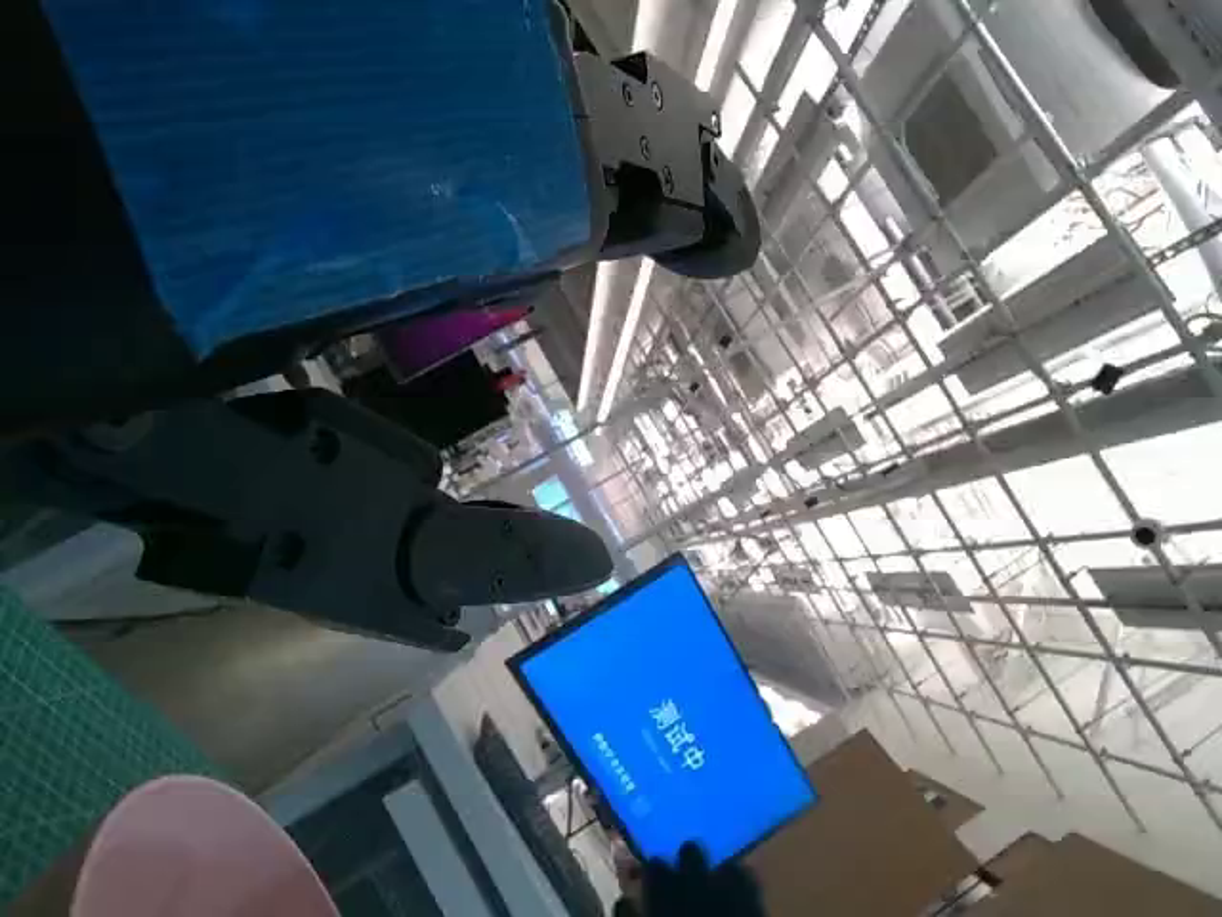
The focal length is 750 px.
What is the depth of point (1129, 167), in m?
2.531
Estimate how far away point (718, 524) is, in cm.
617.3
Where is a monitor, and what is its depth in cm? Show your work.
Pixel: (642, 688)
Edges: (595, 610), (747, 848)
Apparent size = √((747 - 595)² + (848 - 610)²) = 282 px
True size ≈ 44.9 cm
Depth = focal length · true size / apparent size = 750 · 44.9 / 282 = 119.4 cm
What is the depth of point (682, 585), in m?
1.151
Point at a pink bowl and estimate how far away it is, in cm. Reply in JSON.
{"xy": [184, 849], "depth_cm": 32.2}
